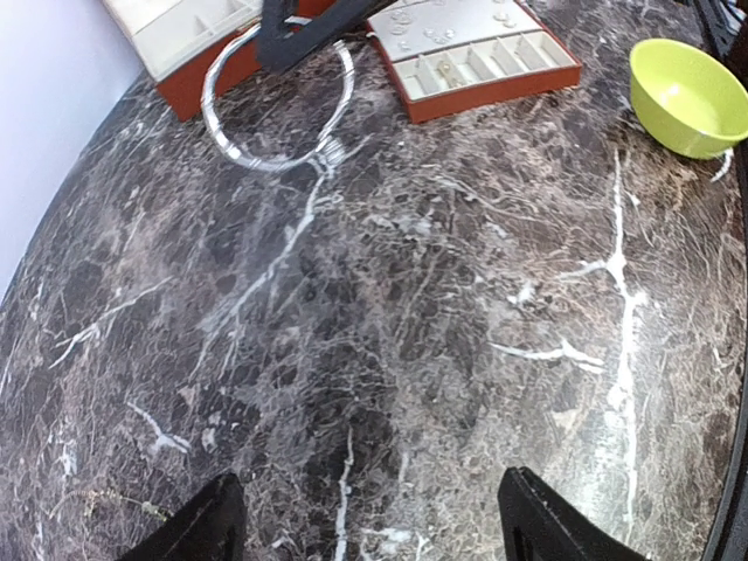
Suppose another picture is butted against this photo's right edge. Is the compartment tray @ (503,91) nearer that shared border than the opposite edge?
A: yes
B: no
A
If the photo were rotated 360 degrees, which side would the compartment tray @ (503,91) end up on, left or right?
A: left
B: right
B
